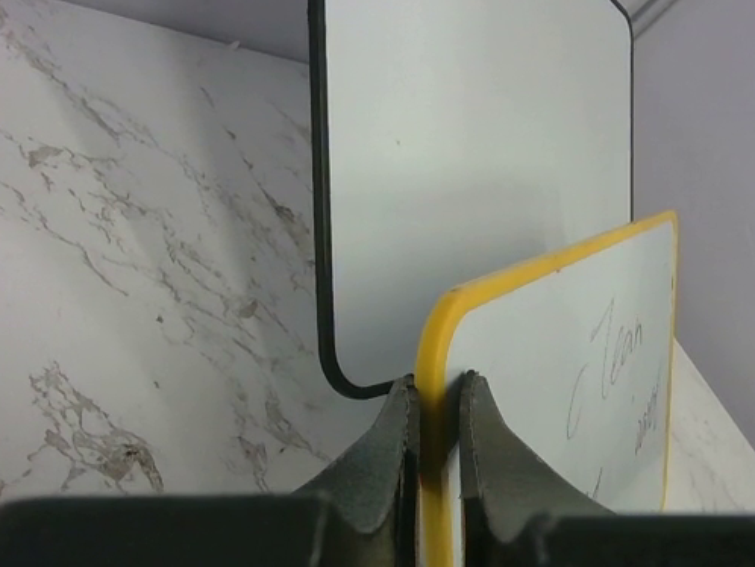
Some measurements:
Question: Question for the scene: gripper goes 100 mm ahead in its facing direction — is the whiteboard @ (469, 72) still beyond it? True or false?
Answer: true

Question: side-to-side offset of the whiteboard @ (469, 72) from fingertips
(Unit: millimeters)
Answer: 13 mm right, more or less.

